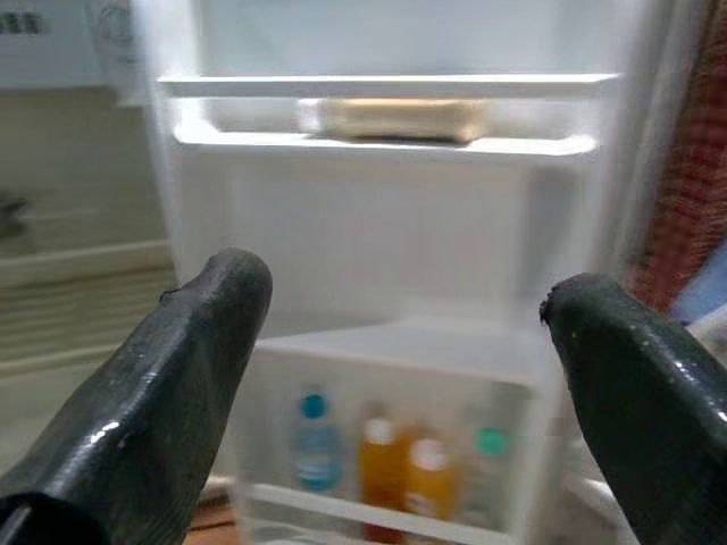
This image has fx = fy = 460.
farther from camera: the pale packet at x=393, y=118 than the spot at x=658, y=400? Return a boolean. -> true
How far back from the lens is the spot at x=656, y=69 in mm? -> about 280 millimetres
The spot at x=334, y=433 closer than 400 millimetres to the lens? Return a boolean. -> false
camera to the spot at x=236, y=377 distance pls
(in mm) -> about 87 millimetres
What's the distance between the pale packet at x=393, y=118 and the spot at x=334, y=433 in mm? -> about 403 millimetres
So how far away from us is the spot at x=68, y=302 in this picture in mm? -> about 849 millimetres
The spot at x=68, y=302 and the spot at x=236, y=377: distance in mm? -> about 926 millimetres
